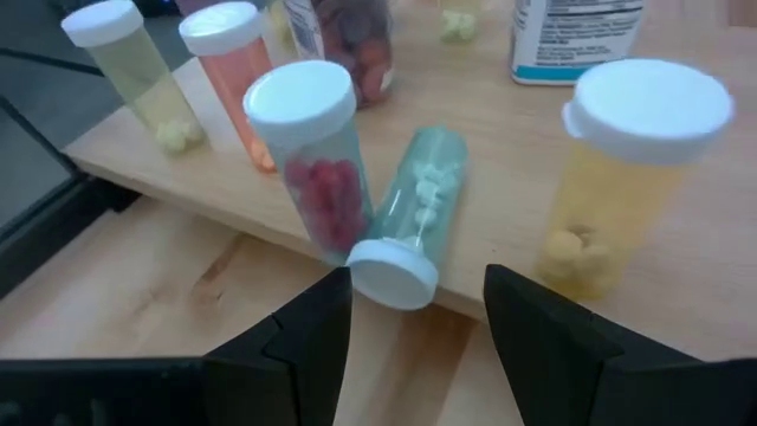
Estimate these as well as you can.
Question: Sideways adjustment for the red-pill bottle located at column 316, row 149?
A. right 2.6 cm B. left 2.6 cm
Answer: B

